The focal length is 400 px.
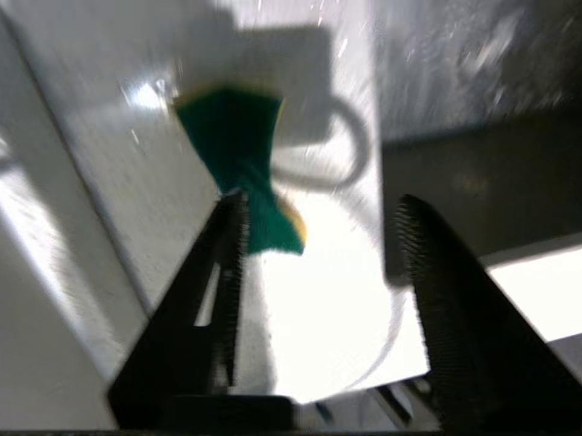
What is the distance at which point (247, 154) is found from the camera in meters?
0.196

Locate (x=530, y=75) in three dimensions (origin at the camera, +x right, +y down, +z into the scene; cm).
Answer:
(25.3, -15.1, 41.7)

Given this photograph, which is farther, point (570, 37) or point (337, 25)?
point (570, 37)

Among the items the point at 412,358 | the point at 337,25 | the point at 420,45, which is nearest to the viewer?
the point at 337,25

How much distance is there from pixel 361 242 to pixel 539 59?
327mm

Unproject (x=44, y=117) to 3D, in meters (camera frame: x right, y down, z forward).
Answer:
(-0.116, -0.047, 0.185)

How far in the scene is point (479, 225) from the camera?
0.314 m

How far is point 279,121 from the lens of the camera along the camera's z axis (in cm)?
20.0

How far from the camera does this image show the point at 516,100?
42.6 cm

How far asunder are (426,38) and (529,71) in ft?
0.409

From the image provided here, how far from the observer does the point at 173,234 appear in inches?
8.97

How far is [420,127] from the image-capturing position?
42.5 centimetres

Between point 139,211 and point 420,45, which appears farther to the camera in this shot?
point 420,45

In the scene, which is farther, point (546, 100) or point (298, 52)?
point (546, 100)

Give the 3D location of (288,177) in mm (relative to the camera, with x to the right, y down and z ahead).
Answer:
(-1, -22, 215)

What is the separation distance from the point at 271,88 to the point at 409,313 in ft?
0.605

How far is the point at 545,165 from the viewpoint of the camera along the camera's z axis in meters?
0.368

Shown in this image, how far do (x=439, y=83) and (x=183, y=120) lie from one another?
12.14 inches

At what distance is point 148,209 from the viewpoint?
0.220 m

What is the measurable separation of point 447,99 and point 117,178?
1.128 ft

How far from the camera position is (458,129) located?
0.431 meters

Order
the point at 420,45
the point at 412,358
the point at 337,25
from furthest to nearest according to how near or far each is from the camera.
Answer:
the point at 420,45 → the point at 412,358 → the point at 337,25
